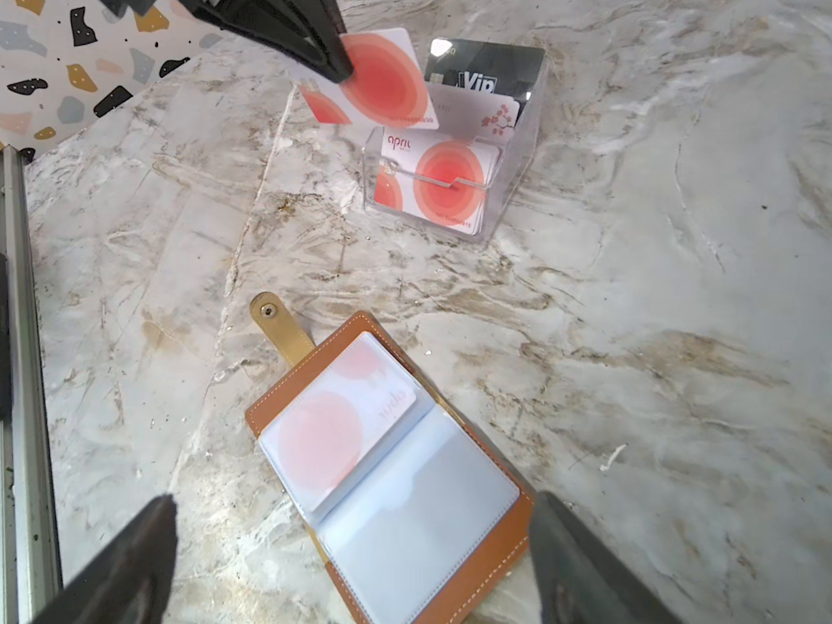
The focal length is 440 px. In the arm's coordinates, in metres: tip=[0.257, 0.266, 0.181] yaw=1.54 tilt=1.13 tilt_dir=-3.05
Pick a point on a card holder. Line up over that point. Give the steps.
Card holder: at (420, 539)
Going straight down, the gripper lands at: (430, 572)
Gap right in the image ≈ -0.003 m
Gap up in the image ≈ 0.013 m
Image right, in the arm's axes = (cos(yaw), sin(yaw)) = (cos(1.54), sin(1.54)) = (0.031, 1.000)
Image up, in the arm's axes = (-sin(yaw), cos(yaw)) = (-1.000, 0.031)
Move = gap right * image right + gap up * image up = -0.003 * (0.031, 1.000) + 0.013 * (-1.000, 0.031) = (-0.013, -0.003) m
New position = tip + move = (0.257, 0.266) + (-0.013, -0.003) = (0.244, 0.263) m
Length of the move = sqrt((-0.013)^2 + (-0.003)^2) = 0.013 m
Already lined up (within 0.02 m)? 0.013 < 0.02, so yes
